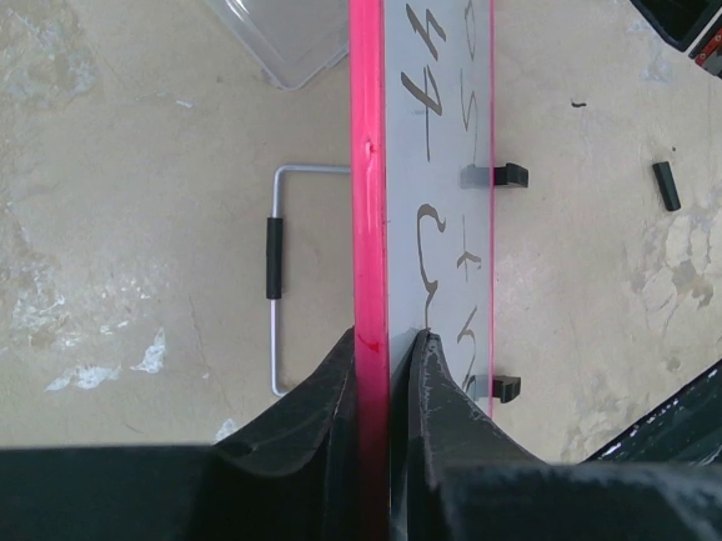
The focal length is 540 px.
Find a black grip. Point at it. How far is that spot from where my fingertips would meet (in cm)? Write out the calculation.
Where the fingertips would meet: pixel (390, 341), depth ≈ 14.8 cm
Black grip: pixel (272, 220), depth ≈ 34.7 cm
Ahead = object depth - fingertip depth = 34.7 - 14.8 = 19.9 cm
Right of the fingertips ≈ -8.7 cm
Down from the fingertips ≈ -4.5 cm
Straight-line distance = √(ahead² + right² + down²) = √(19.9² + (-8.7)² + (-4.5)²) = 22.2 cm
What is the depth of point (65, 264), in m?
0.32
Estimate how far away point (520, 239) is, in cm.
40.2
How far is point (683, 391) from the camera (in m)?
0.46
